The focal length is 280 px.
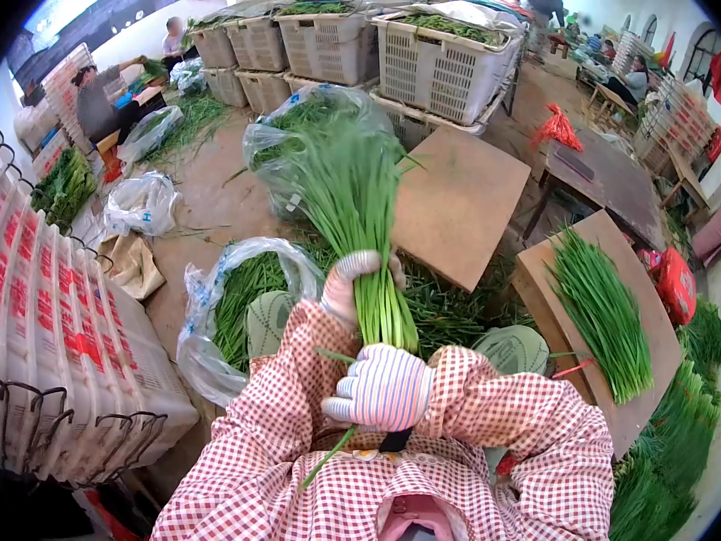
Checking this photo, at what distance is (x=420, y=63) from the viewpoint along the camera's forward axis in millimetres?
737

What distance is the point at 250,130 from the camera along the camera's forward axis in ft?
2.693

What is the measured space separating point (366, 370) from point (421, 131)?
0.985 m

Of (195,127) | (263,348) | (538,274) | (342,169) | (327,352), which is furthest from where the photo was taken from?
(195,127)

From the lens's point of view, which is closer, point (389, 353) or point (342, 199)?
point (389, 353)

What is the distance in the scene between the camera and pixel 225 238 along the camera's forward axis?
113.3 cm

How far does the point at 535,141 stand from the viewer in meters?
1.430

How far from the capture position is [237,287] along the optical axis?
87.3cm

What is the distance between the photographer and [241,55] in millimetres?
1157

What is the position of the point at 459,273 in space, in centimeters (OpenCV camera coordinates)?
(22.1, 0.8, 59.2)

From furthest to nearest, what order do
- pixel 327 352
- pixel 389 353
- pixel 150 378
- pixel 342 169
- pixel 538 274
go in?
pixel 150 378 → pixel 538 274 → pixel 342 169 → pixel 327 352 → pixel 389 353

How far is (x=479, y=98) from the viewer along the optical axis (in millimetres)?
743

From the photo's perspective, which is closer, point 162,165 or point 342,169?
point 342,169

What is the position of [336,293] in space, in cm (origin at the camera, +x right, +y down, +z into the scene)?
(-2.9, 2.7, 32.6)

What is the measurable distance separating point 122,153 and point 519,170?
2.874m

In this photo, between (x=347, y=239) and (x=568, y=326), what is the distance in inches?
20.22

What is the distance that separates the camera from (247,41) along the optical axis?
1055mm

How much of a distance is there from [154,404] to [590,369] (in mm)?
1079

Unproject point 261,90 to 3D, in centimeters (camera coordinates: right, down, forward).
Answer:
(-59.4, -106.0, 131.3)

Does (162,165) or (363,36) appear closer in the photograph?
(363,36)

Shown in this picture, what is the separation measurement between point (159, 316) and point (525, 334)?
4.129 feet

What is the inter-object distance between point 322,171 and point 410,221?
0.330m

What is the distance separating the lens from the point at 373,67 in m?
0.995
